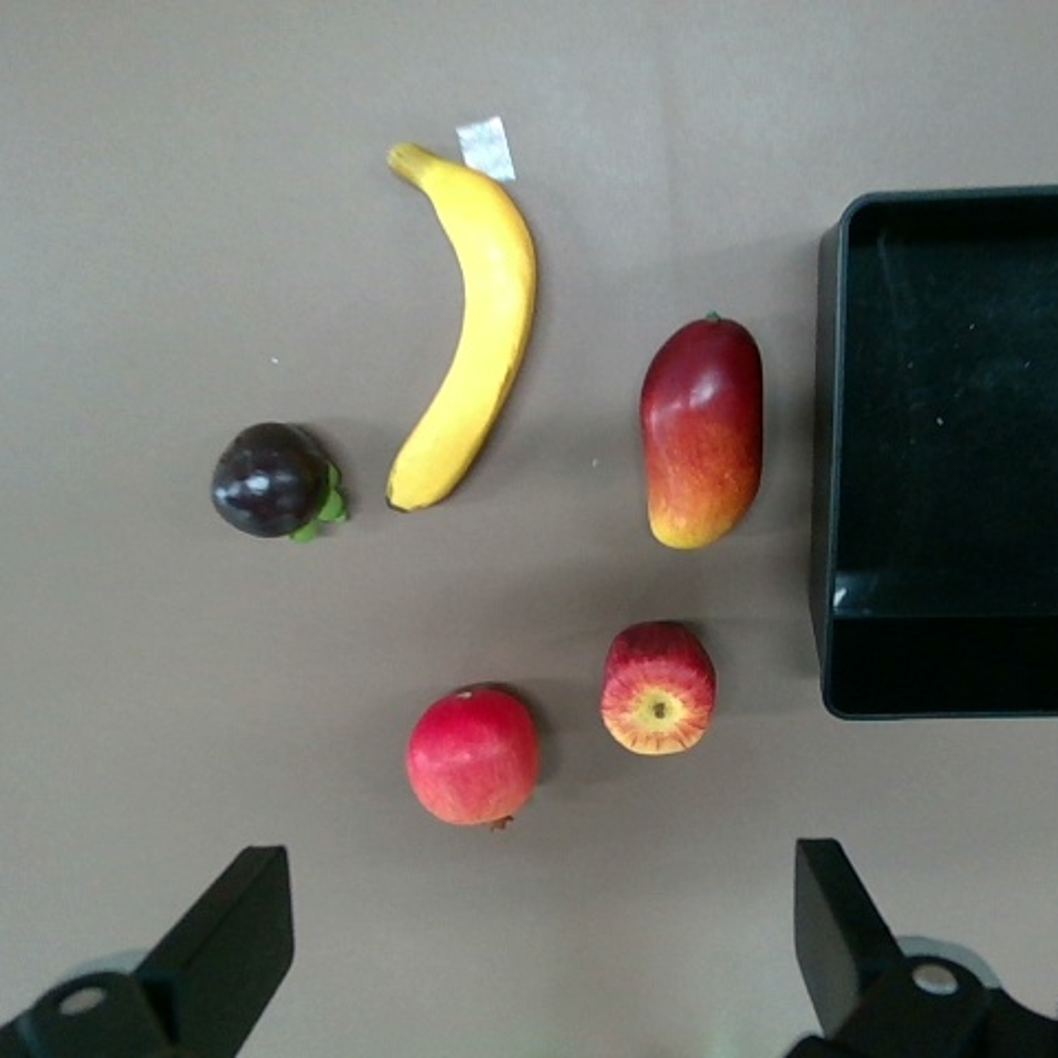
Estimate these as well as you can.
> open gripper how much for the apple at pixel (655, 686)? Answer in a sentence.
From the image, the width of the apple at pixel (655, 686) is estimated at 6.1 centimetres.
> How long is the elongated red-and-yellow fruit at pixel (702, 430)? Answer in a sentence.
The estimate for the length of the elongated red-and-yellow fruit at pixel (702, 430) is 11.5 centimetres.
> Grasp planning: width of the elongated red-and-yellow fruit at pixel (702, 430)? Answer in a sentence.
From the image, the width of the elongated red-and-yellow fruit at pixel (702, 430) is estimated at 5.9 centimetres.
> How far does the elongated red-and-yellow fruit at pixel (702, 430) sit from the apple at pixel (655, 686)? Reply in plain English.
Straight-line distance, the apple at pixel (655, 686) to the elongated red-and-yellow fruit at pixel (702, 430): 14.0 centimetres.
> Between the dark purple fruit at pixel (278, 481) and the banana at pixel (470, 320), how far is it? Reply in plain English.
Straight-line distance, the banana at pixel (470, 320) to the dark purple fruit at pixel (278, 481): 13.2 centimetres.
> Estimate the distance between the camera and the banana at pixel (470, 320). Answer in a sentence.
The banana at pixel (470, 320) is at a depth of 43.0 centimetres.
> What's the actual width across the dark purple fruit at pixel (278, 481)? Answer in a sentence.
The real width of the dark purple fruit at pixel (278, 481) is roughly 5.4 centimetres.
